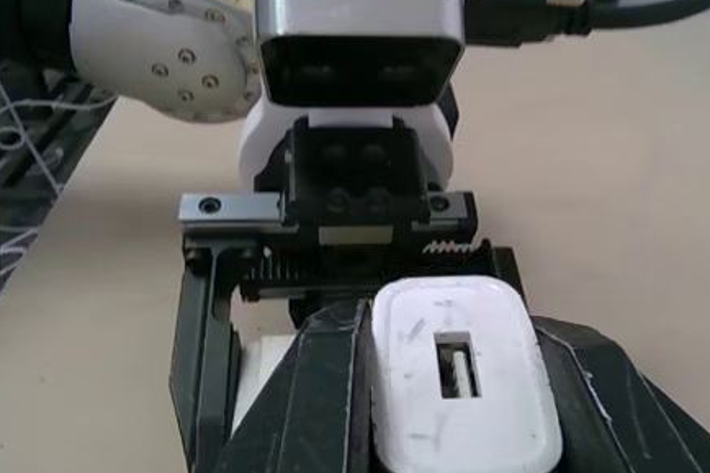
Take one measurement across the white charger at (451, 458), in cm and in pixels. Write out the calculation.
Actual size ≈ 2.0 cm
Edge pixels: (380, 461), (560, 454)
Size in the image = √((560 - 380)² + (461 - 454)²) = 180 px
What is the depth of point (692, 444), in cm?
6.4
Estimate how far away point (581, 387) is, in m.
0.07
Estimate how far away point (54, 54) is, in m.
0.23
